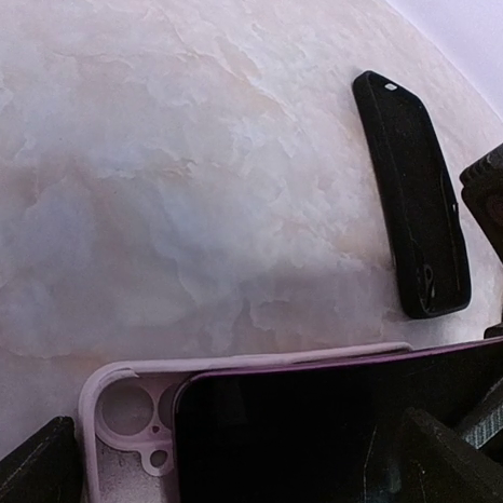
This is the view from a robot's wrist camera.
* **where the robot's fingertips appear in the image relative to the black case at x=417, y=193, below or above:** below
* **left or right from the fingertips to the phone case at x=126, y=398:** left
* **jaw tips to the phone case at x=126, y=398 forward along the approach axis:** 1.5 cm
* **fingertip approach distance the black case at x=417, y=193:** 14.0 cm
